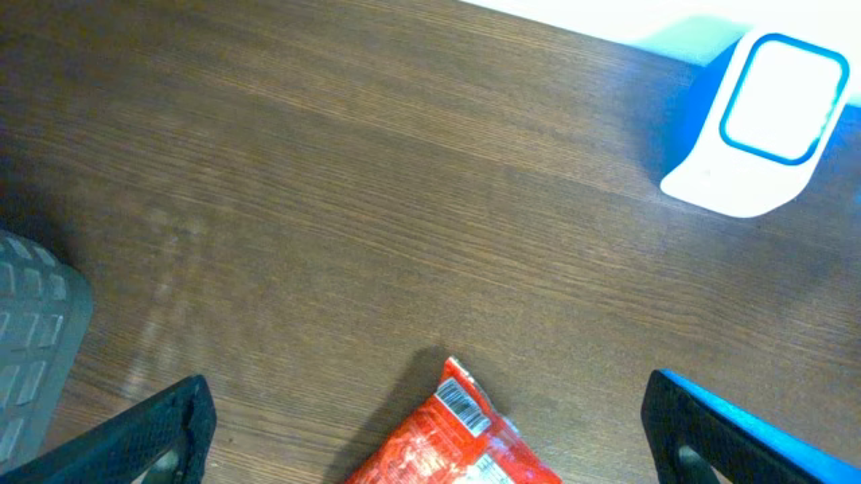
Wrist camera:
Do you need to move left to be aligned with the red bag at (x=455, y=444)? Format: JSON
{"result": false}
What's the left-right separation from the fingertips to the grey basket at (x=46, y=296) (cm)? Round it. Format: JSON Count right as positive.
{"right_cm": -25}
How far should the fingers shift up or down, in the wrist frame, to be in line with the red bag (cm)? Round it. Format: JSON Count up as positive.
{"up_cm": -18}
